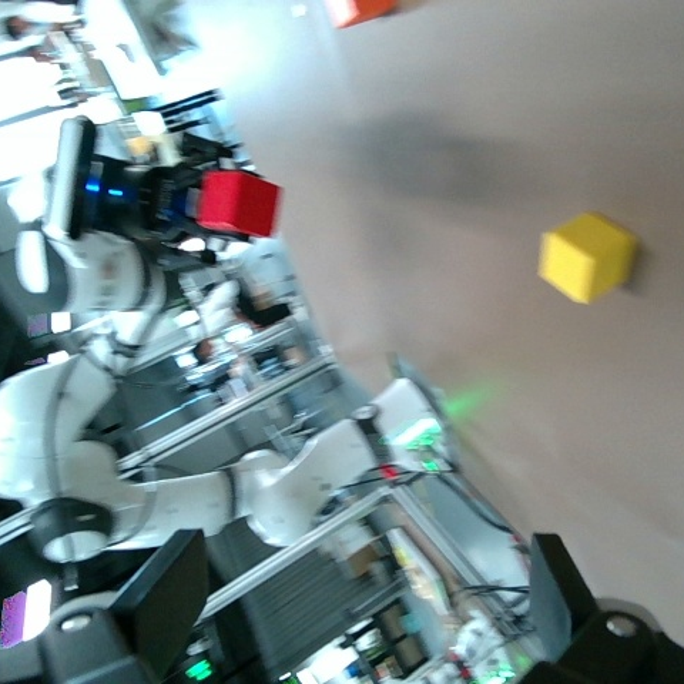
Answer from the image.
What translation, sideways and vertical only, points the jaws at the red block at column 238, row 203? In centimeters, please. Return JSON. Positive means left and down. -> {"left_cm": 13.4, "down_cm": -14.4}
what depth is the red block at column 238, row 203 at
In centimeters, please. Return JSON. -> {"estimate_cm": 47.3}
